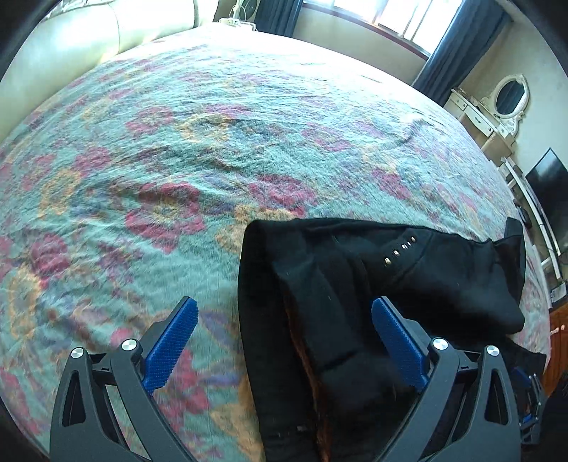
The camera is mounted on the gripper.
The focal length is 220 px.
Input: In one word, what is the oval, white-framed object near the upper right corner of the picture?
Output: Mirror
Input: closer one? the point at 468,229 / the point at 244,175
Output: The point at 244,175.
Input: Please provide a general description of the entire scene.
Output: The photo shows a bedroom in which a dark garment lies on a bed with a colourful patterned cover. Black gripper fingers with blue pads extend into view from the bottom of the image. A window with dark blue curtains and a white piece of furniture with a mirror are visible in the background.
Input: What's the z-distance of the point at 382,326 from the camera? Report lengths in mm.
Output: 96 mm.
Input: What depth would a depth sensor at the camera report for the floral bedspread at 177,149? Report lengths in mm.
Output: 210 mm.
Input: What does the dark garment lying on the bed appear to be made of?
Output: The garment appears to be made of a soft, dark woven or knitted fabric.
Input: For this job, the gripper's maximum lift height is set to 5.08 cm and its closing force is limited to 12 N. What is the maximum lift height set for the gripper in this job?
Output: 5.08 cm
